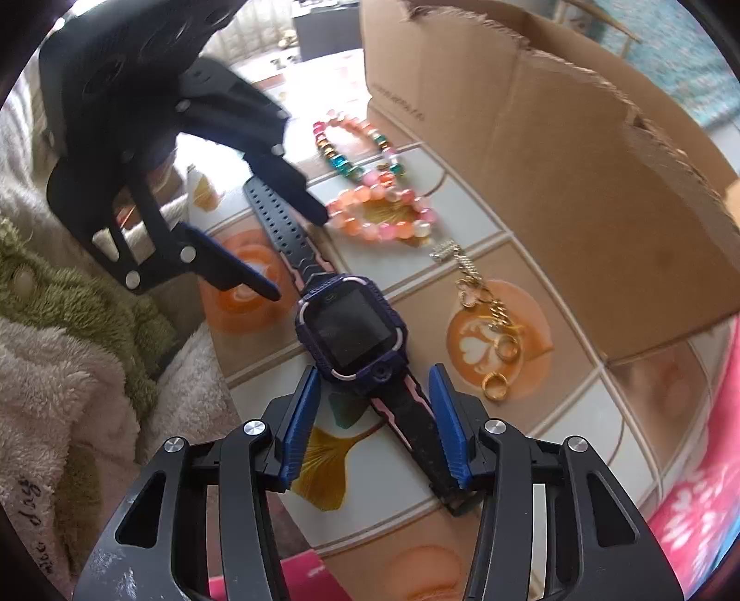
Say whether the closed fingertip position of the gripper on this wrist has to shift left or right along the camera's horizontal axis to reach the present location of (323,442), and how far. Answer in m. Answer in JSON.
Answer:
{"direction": "left", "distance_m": 0.030}

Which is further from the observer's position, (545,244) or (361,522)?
(545,244)

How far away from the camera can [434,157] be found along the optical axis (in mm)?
204

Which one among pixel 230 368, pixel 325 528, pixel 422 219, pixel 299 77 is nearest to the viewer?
pixel 325 528

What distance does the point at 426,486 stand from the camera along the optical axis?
0.409 ft

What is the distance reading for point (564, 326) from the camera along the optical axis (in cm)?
15.4

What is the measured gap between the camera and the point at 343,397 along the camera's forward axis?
14.4 centimetres

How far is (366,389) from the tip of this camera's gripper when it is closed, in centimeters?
0.9

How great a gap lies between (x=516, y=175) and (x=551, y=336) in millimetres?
101

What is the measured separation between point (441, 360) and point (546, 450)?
0.084 metres

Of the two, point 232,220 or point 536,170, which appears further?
point 232,220

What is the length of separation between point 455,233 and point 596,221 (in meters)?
0.093

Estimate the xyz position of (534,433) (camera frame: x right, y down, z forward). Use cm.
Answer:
(8.9, 7.4, 13.2)

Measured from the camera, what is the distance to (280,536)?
0.113m

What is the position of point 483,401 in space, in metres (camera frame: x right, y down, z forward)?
(0.057, 0.053, 0.141)

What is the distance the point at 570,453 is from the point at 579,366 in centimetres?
11.0

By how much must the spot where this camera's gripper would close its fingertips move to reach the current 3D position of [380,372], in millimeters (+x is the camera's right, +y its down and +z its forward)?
(0, -4, 3)

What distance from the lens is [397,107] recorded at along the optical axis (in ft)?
0.691

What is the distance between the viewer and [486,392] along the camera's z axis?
0.143m

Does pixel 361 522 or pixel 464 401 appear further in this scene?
pixel 361 522

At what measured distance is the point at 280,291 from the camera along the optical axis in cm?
16.7

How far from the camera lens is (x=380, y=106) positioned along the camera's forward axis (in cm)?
23.2

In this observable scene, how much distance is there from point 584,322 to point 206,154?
1.188ft

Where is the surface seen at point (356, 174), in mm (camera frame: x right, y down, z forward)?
(-16, -97, 197)

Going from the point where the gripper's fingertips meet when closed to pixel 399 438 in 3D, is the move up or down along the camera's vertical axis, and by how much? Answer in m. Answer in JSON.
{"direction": "down", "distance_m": 0.031}

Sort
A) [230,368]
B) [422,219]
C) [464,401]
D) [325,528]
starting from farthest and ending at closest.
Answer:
[422,219] → [230,368] → [325,528] → [464,401]

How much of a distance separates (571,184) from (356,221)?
13.1cm
